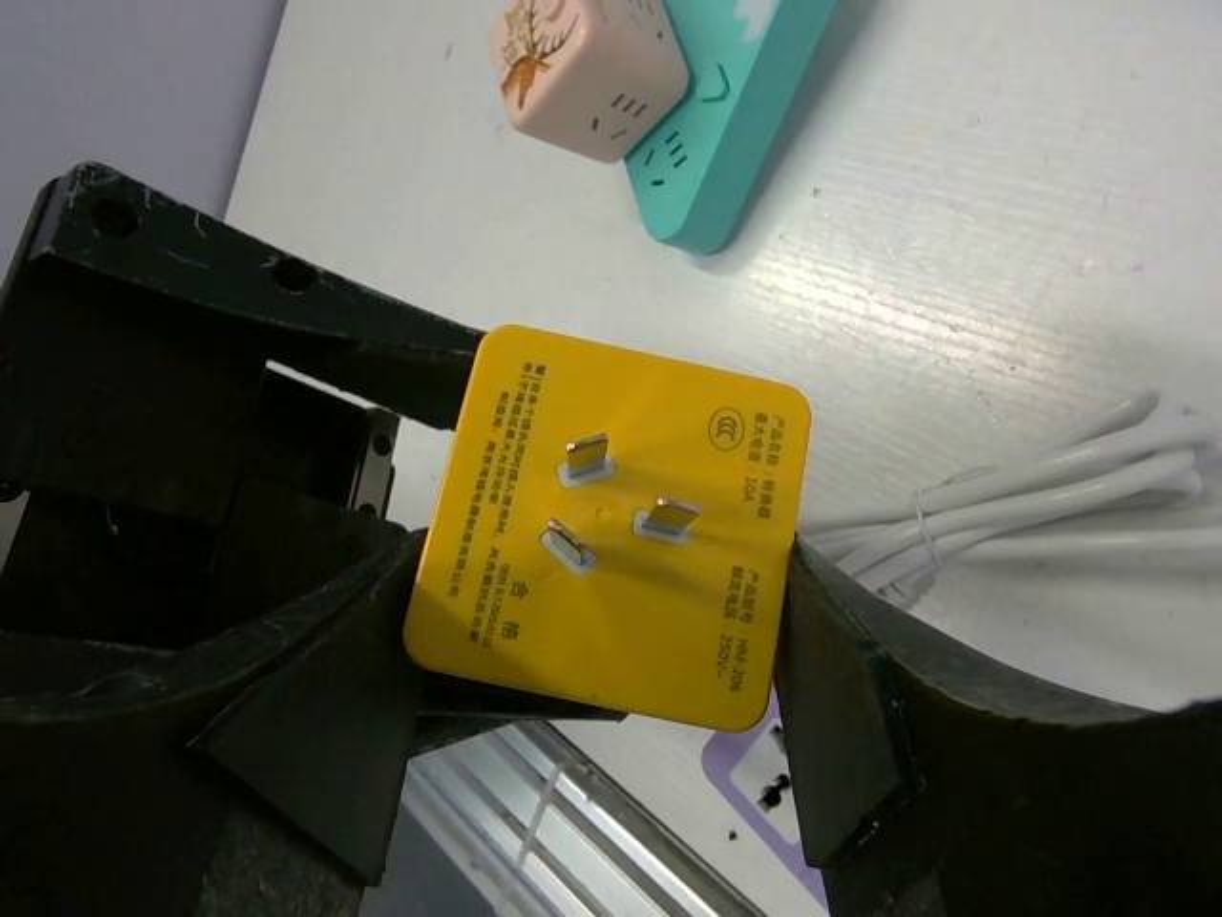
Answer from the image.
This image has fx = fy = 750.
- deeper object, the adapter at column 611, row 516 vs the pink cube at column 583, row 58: The pink cube.
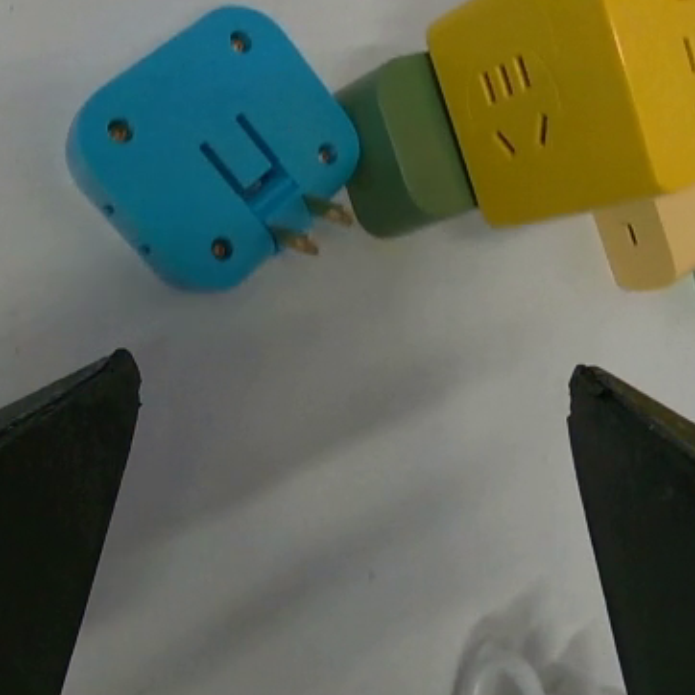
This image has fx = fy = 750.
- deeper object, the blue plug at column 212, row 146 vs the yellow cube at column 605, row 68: The blue plug.
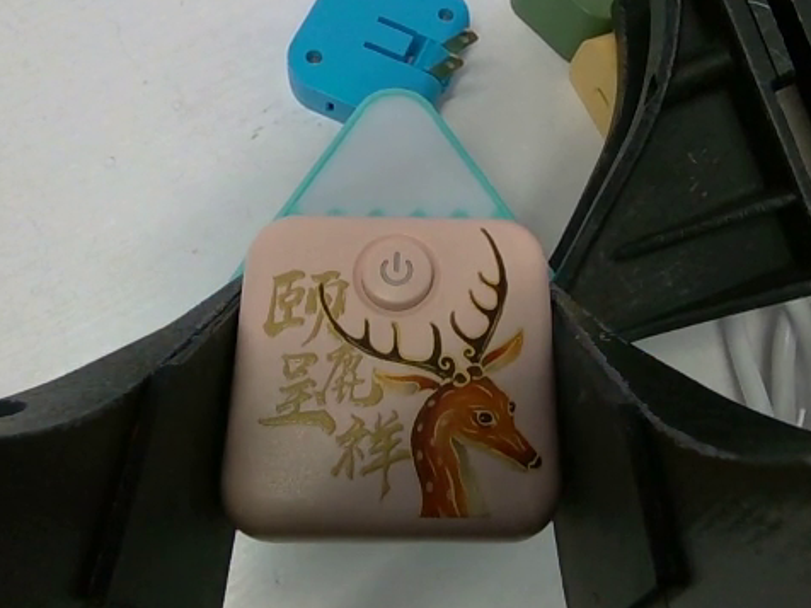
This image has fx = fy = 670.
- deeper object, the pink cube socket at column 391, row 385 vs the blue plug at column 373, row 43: The blue plug.
